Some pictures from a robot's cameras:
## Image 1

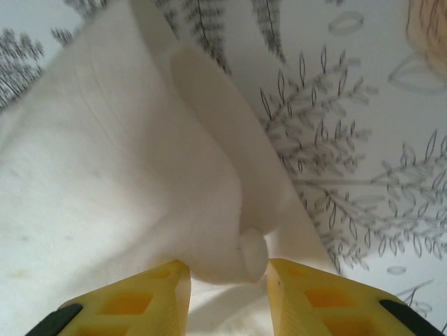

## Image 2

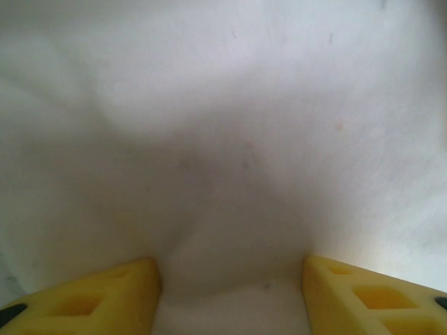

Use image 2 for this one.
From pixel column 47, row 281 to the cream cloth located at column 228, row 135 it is 2.9 in.
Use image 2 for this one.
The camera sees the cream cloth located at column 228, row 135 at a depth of 3.5 in.
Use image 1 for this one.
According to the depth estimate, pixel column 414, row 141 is 3.3 in from the camera.
